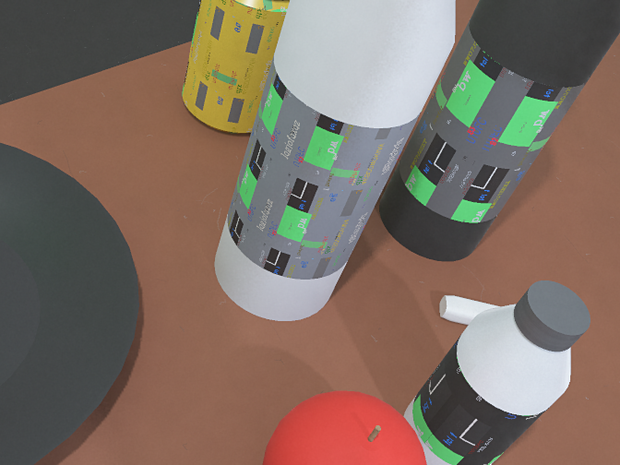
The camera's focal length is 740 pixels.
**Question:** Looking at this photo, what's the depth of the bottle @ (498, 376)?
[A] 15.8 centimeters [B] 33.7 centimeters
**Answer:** B

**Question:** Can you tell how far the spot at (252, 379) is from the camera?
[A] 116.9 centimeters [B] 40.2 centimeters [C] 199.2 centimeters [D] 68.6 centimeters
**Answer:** B

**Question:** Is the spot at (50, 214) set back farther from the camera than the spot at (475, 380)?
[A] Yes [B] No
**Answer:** A

